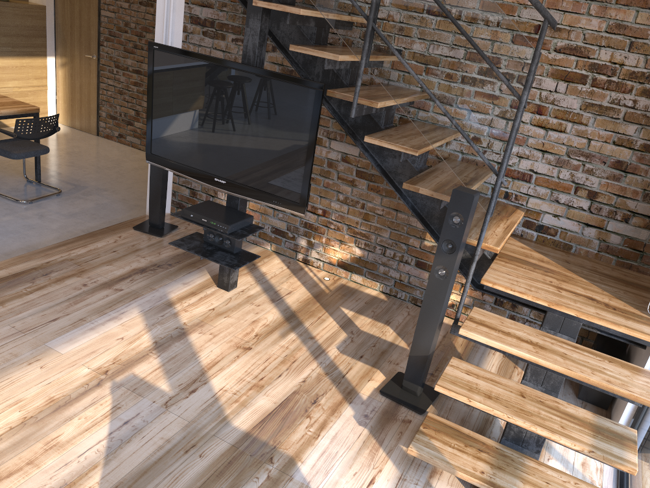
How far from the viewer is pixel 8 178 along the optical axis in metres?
5.69

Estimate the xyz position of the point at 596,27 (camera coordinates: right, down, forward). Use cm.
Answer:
(152, -121, 323)

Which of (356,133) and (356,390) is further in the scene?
(356,133)

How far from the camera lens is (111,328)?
3.30m

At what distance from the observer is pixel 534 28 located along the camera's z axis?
3.37 meters

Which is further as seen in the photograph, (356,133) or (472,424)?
(356,133)

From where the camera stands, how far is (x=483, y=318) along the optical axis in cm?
298

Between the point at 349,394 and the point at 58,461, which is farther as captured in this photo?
the point at 349,394

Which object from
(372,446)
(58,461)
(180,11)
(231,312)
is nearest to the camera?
(58,461)

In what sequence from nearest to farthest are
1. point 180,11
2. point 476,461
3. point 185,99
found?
point 476,461, point 185,99, point 180,11

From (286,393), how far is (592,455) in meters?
1.47

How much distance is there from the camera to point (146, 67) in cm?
693

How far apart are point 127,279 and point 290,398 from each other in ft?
5.04

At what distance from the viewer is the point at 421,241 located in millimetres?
4048

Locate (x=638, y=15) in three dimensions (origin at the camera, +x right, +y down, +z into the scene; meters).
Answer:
(1.69, -1.24, 3.13)

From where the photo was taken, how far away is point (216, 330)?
3.46 m

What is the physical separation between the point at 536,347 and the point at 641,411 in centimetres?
72

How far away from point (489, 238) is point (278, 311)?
4.87 feet

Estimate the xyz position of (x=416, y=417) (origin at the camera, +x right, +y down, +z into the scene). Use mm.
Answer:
(483, 914, 3025)

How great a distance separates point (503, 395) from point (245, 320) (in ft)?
5.41

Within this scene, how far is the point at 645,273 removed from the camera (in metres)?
3.46

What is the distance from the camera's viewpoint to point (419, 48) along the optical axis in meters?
2.74

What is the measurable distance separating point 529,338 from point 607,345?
37.1 inches
